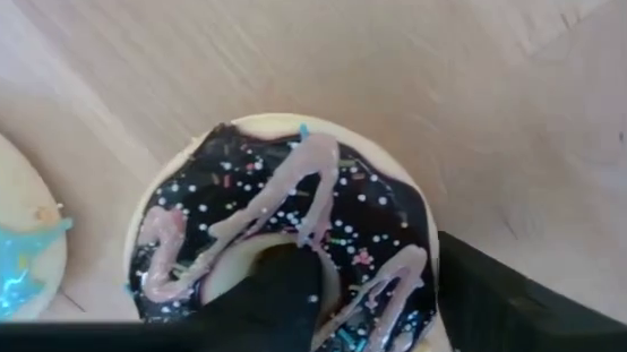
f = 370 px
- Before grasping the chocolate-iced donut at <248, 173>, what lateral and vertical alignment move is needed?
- left: 3.0 centimetres, up: 3.3 centimetres
